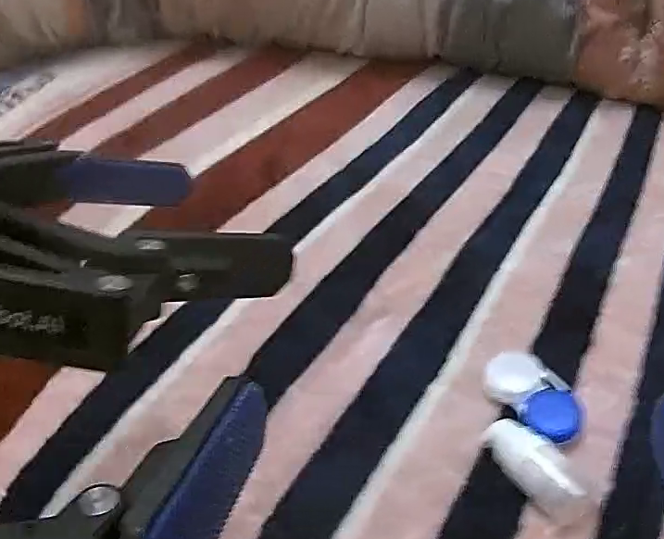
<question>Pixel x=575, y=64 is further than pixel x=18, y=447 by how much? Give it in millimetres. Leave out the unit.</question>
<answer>239</answer>
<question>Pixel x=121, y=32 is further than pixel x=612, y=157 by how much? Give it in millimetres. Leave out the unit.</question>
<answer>314</answer>
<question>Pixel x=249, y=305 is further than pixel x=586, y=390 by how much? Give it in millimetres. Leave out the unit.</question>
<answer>81</answer>
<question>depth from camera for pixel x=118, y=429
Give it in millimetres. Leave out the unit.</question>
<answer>294</answer>
